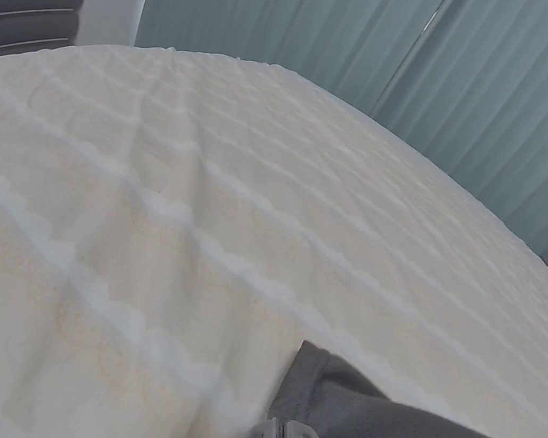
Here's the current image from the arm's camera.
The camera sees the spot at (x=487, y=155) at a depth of 123.6 cm.
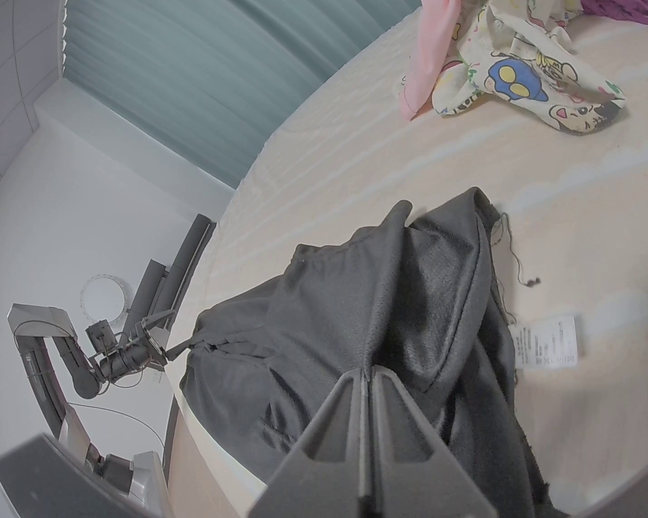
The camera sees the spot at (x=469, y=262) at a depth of 10.0 cm.
